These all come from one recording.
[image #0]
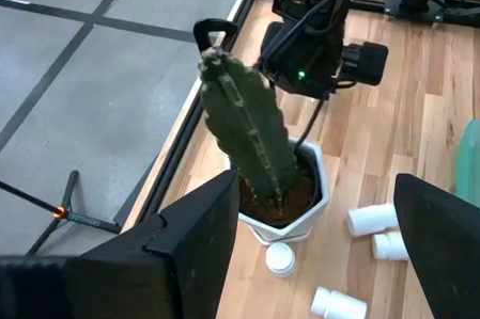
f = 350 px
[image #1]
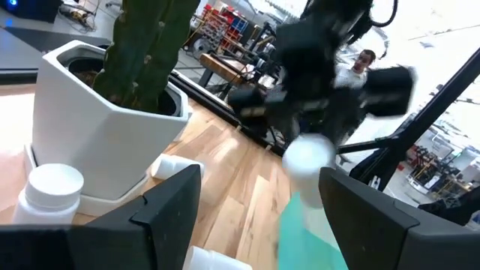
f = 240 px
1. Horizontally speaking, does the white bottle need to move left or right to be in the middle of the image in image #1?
Right
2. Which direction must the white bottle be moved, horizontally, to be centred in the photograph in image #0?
Left
